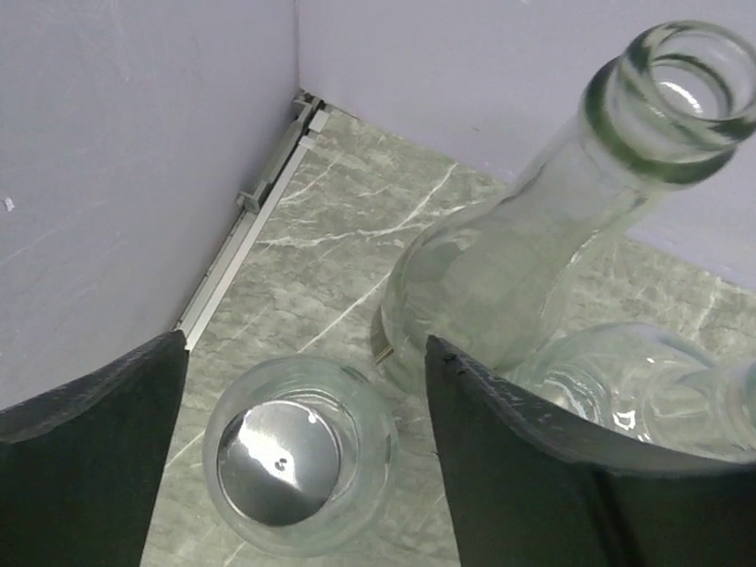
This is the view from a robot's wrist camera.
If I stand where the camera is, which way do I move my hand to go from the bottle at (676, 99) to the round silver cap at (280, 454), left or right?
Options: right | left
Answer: left
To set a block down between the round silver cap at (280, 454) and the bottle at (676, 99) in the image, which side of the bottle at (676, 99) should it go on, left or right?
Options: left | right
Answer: left
